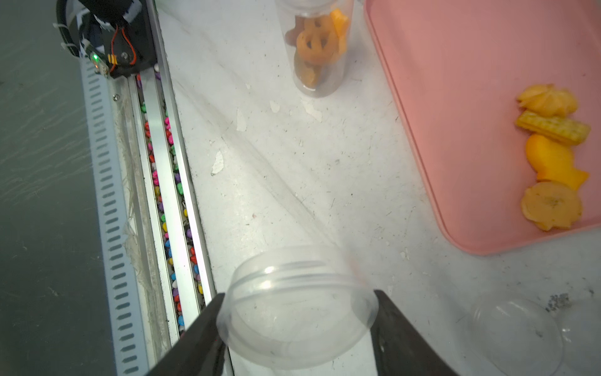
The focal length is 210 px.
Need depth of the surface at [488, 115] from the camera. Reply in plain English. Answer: The camera is 22.5 centimetres from the surface at [488, 115].
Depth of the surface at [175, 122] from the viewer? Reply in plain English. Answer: The camera is 28.5 centimetres from the surface at [175, 122].
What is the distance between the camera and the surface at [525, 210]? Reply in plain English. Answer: That's 19.9 centimetres.
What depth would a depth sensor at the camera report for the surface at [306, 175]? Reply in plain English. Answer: That's 24.7 centimetres.
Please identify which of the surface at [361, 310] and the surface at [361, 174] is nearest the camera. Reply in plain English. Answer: Should be the surface at [361, 310].
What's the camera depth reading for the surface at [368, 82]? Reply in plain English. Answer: I'd say 25.3 centimetres.
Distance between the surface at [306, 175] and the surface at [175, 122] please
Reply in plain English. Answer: Approximately 19.2 centimetres.
